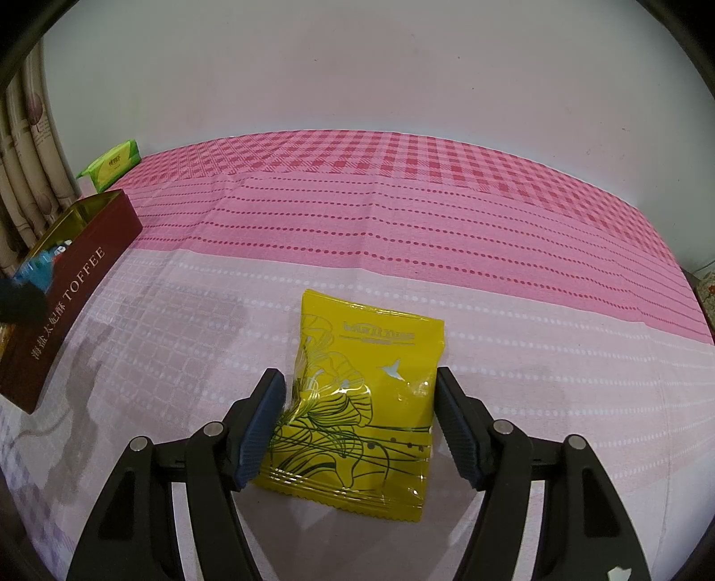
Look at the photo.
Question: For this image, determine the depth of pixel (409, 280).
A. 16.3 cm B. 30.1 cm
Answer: A. 16.3 cm

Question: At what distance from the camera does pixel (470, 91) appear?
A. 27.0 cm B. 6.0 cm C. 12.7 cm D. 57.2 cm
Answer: A. 27.0 cm

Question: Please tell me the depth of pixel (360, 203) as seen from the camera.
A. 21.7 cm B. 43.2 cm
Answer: A. 21.7 cm

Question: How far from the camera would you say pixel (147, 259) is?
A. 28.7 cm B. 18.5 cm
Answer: B. 18.5 cm

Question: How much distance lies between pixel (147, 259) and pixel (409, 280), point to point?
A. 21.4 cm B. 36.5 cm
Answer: A. 21.4 cm

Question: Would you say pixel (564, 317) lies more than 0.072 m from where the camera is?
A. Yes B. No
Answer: A. Yes

